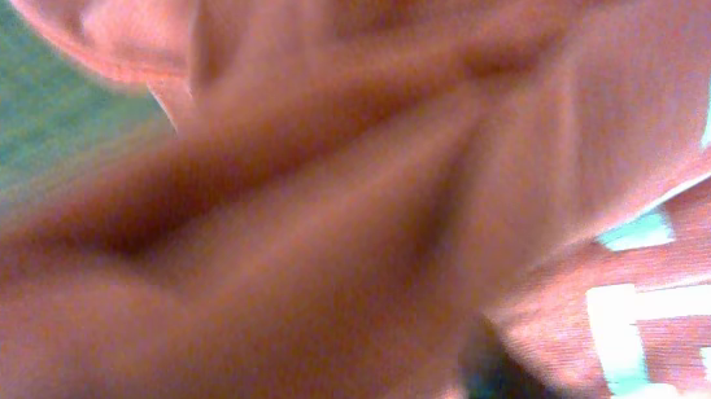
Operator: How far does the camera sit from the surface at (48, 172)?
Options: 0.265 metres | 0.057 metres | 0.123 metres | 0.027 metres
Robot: 0.123 metres
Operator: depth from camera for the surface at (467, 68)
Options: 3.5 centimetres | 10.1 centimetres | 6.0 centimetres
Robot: 10.1 centimetres
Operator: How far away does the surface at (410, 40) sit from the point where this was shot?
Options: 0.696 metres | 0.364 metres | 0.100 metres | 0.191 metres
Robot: 0.100 metres
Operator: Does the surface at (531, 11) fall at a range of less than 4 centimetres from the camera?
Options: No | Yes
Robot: No
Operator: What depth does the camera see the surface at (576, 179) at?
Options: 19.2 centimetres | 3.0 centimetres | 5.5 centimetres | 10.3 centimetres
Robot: 10.3 centimetres
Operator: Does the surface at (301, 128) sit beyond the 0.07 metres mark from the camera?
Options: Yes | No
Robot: Yes
